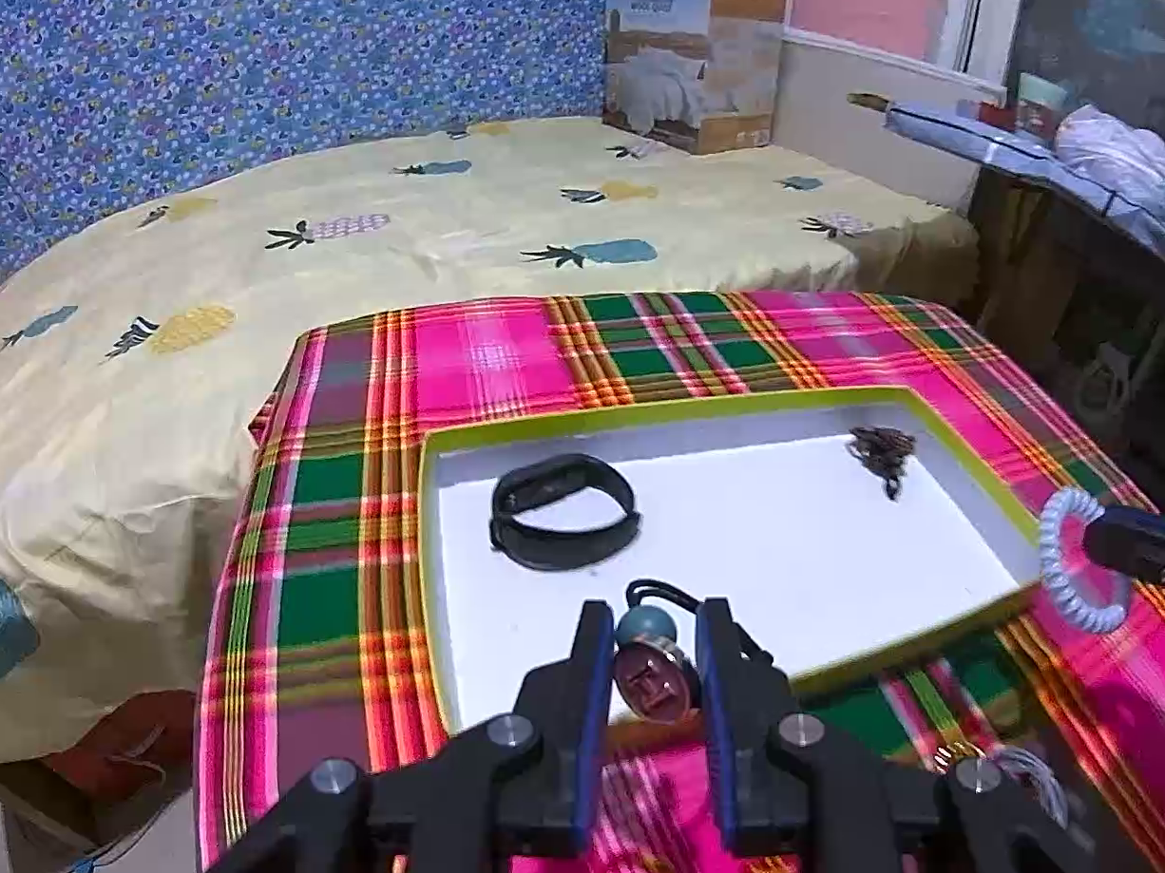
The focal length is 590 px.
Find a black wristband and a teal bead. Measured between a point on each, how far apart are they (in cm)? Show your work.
Black wristband: at (535, 484), depth ≈ 25.9 cm
Teal bead: at (646, 617), depth ≈ 11.5 cm
Gap across the image ≈ 5.6 cm
Depth gap = 25.9 − 11.5 = 14.4 cm
Distance = √(gap across the image² + depth gap²) = √(5.6² + 14.4²) = 15.5 cm
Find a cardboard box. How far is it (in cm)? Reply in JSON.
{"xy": [694, 34], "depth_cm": 110.6}
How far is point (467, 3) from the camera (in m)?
1.01
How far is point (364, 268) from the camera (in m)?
0.62
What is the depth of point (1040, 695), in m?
0.21
